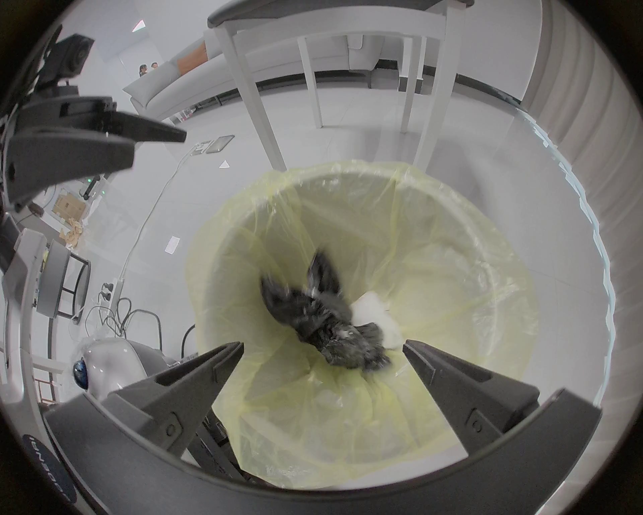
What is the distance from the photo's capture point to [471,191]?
389 mm

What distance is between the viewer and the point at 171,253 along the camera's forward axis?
0.469 m

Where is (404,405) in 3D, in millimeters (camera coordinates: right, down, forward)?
(76, 133, 118)

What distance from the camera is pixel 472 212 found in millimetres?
108

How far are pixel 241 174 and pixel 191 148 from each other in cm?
65.0

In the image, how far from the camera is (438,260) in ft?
0.495

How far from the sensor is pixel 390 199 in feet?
0.484

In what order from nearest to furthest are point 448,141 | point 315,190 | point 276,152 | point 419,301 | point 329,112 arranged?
point 315,190
point 419,301
point 276,152
point 448,141
point 329,112

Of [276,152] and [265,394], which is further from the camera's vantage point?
[276,152]

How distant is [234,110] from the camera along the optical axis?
3.002 feet

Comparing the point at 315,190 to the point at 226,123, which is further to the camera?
the point at 226,123

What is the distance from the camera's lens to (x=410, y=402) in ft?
0.385

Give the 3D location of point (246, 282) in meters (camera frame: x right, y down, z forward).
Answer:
(-0.068, 0.022, 0.150)

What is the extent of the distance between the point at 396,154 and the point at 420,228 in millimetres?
473

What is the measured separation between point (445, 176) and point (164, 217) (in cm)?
103.0

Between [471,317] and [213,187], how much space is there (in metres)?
0.758

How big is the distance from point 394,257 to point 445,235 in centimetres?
6.8

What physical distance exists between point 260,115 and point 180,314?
0.519 metres

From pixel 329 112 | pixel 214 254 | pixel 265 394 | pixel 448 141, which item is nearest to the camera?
pixel 265 394

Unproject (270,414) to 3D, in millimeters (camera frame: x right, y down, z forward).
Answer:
(-35, 108, 92)

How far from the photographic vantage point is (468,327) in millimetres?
116

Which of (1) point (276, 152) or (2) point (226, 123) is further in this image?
(2) point (226, 123)

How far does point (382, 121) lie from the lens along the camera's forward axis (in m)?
0.577
